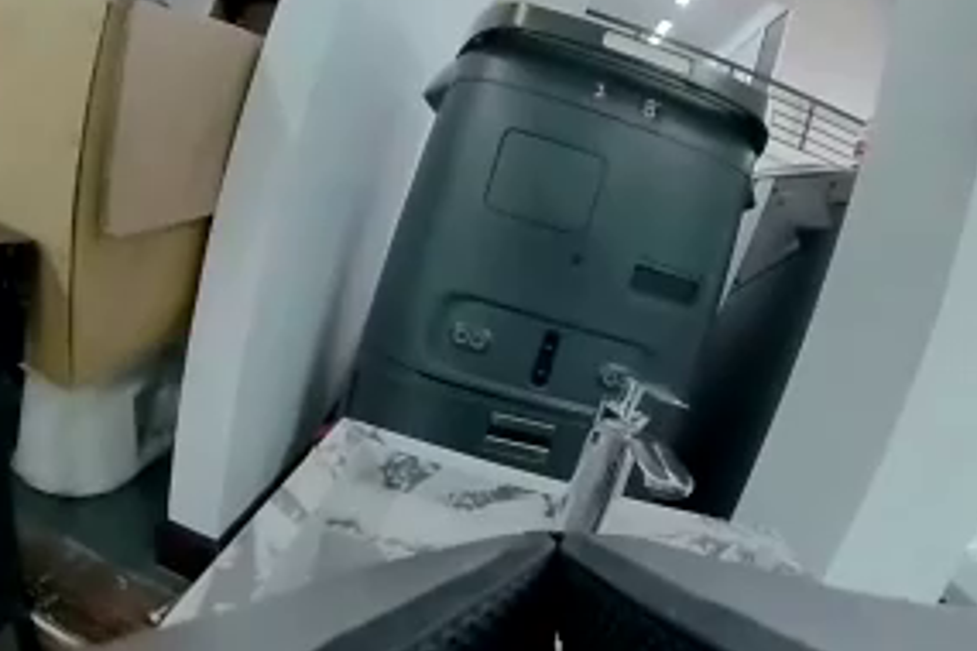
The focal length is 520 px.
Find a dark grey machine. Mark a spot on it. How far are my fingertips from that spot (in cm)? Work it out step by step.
Where the fingertips would meet: pixel (587, 518), depth ≈ 11.0 cm
Dark grey machine: pixel (570, 258), depth ≈ 75.2 cm
Forward = object depth - fingertip depth = 75.2 - 11.0 = 64.2 cm
Right of the fingertips ≈ 2.0 cm
Down from the fingertips ≈ -8.5 cm
Distance = √(forward² + right² + down²) = √(64.2² + 2.0² + (-8.5)²) = 64.8 cm
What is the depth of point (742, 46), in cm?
486.6
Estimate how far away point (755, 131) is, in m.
0.766
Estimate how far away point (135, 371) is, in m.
0.855
